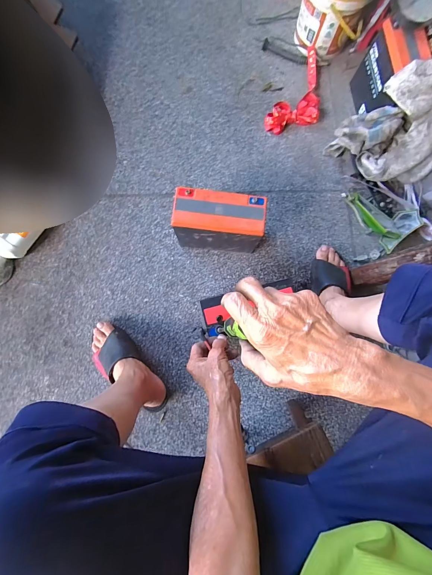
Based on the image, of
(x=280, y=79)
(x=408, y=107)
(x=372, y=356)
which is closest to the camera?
(x=372, y=356)

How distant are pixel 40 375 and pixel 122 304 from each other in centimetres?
25.1

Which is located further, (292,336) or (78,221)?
(78,221)

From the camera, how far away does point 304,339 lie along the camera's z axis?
238mm

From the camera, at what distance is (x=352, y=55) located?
0.839m

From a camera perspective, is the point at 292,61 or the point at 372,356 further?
the point at 292,61

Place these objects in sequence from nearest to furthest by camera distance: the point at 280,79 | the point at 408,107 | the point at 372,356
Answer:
the point at 372,356
the point at 408,107
the point at 280,79

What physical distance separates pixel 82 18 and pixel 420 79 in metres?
0.925

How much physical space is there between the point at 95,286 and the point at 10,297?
0.202 m

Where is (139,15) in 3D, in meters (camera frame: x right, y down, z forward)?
(-0.227, -0.811, 0.822)

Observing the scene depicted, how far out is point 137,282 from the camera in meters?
0.688

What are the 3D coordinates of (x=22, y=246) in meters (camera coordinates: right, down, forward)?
(-0.467, -0.099, 0.665)

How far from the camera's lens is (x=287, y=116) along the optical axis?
74.2 centimetres

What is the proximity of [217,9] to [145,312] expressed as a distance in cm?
94.3

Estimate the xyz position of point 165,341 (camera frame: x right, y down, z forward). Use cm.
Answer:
(-12.2, 13.2, 67.4)

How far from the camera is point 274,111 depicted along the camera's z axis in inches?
28.96

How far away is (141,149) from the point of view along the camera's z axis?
0.747 meters

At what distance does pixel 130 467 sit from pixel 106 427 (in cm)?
7.1

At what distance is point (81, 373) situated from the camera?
2.164ft

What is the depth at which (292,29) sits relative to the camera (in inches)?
31.88

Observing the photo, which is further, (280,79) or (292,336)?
(280,79)

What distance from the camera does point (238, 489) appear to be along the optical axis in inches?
12.05

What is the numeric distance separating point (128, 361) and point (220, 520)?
14.24 inches
